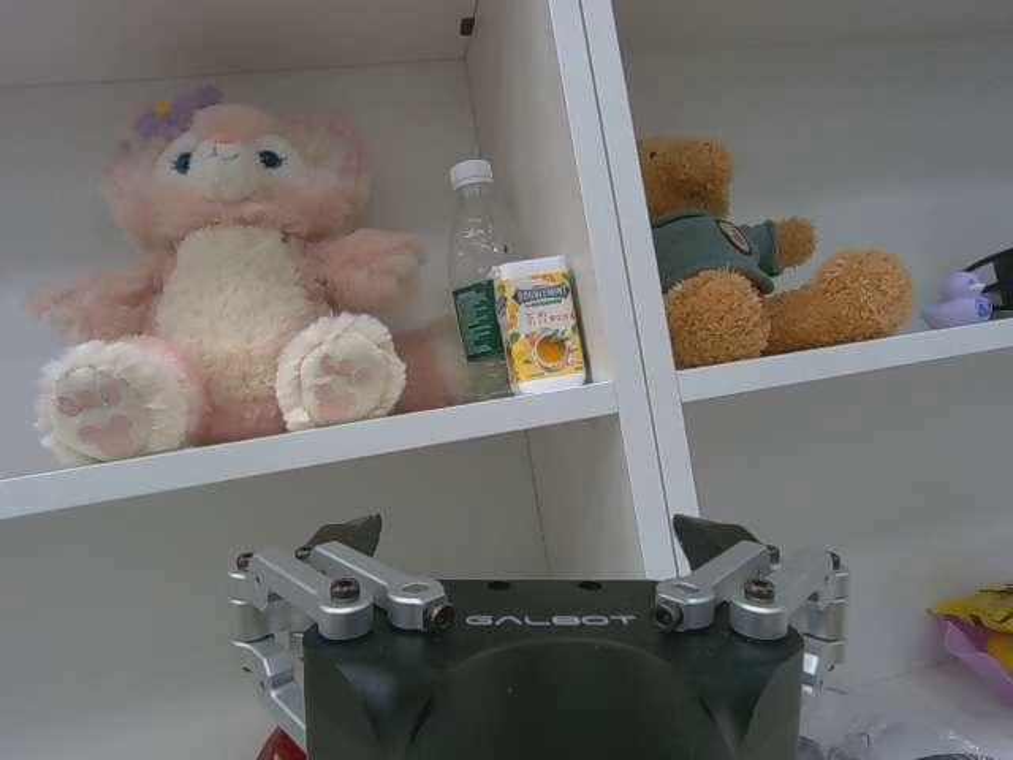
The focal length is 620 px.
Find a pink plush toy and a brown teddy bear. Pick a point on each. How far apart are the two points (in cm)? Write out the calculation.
Pink plush toy: pixel (241, 333), depth ≈ 39.0 cm
Brown teddy bear: pixel (713, 323), depth ≈ 37.0 cm
Offset across the image ≈ 29.2 cm
Depth offset = 39.0 - 37.0 = 2.0 cm
Total distance = √(offset across the image² + depth offset²) = √(29.2² + 2.0²) = 29.3 cm
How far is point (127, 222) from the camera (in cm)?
43.8
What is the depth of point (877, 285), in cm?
42.0
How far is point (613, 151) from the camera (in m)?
0.35
